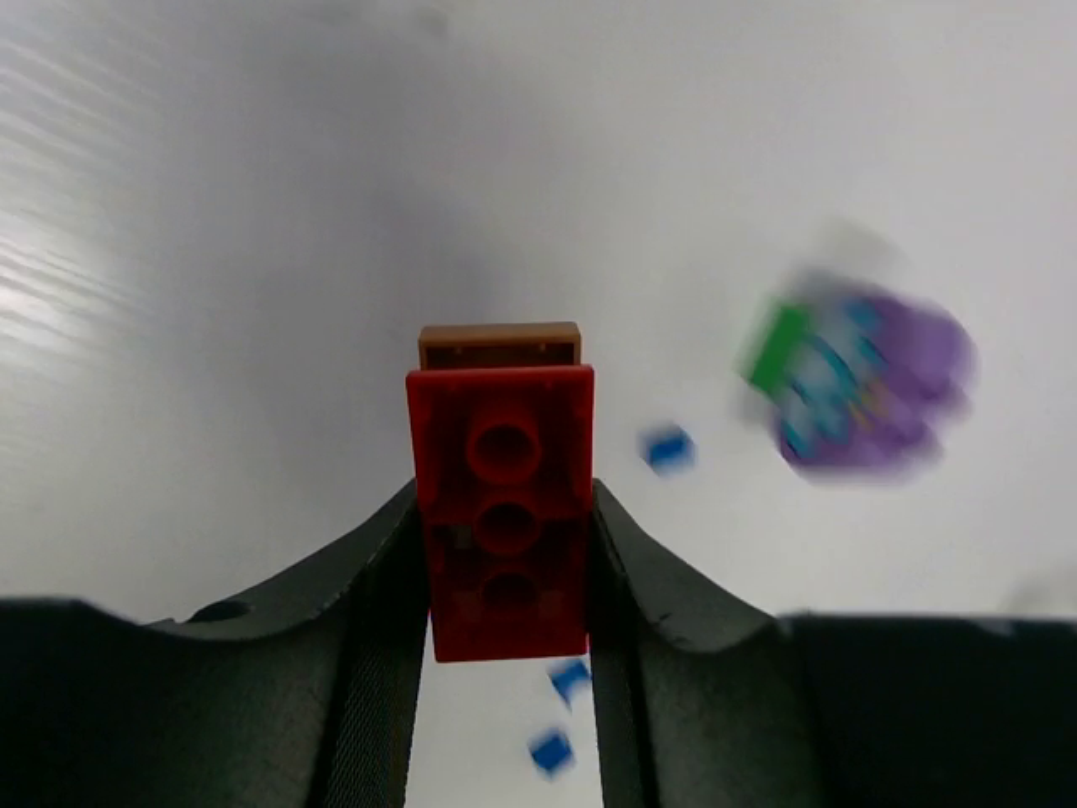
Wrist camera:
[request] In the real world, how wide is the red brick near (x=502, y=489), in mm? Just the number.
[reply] 30
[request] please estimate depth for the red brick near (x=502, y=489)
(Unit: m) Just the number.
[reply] 0.118
